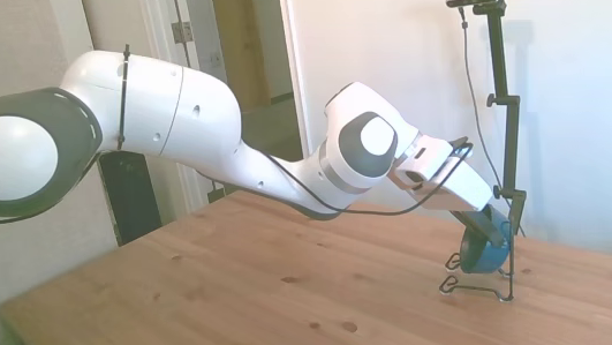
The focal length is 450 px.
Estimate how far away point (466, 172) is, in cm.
62.6
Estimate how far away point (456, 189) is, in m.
0.619
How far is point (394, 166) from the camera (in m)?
0.681
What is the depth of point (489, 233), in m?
0.706
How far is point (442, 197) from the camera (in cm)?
68.8
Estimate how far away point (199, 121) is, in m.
0.487
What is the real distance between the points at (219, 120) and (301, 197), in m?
0.211
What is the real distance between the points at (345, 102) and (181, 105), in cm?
25.7
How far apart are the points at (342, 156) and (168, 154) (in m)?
0.219
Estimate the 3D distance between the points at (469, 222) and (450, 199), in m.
0.076
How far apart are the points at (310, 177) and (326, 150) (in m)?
0.053
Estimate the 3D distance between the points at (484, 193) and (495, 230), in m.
0.122
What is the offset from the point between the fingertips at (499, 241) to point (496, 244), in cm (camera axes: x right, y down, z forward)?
-0.9, 0.1, -1.0
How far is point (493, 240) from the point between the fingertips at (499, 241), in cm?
1.8
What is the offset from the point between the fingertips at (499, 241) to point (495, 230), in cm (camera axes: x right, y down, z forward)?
-1.1, -2.1, -1.0
